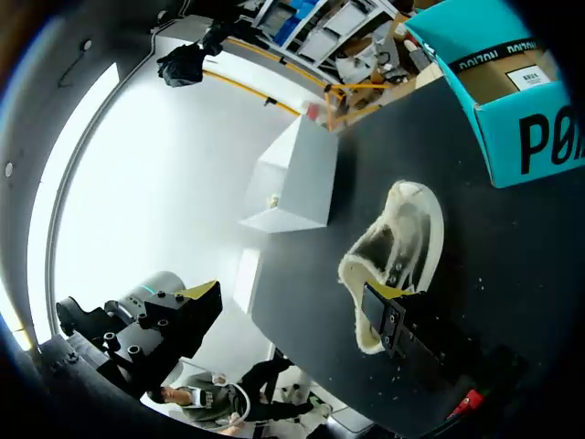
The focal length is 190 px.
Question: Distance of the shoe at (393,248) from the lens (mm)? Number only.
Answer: 202

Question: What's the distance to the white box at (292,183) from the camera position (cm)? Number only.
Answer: 44.8

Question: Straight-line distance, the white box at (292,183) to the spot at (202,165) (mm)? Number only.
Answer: 1408

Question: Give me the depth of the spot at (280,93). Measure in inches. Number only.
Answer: 77.6

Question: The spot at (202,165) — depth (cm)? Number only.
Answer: 153.8

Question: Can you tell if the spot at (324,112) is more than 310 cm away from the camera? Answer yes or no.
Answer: No.

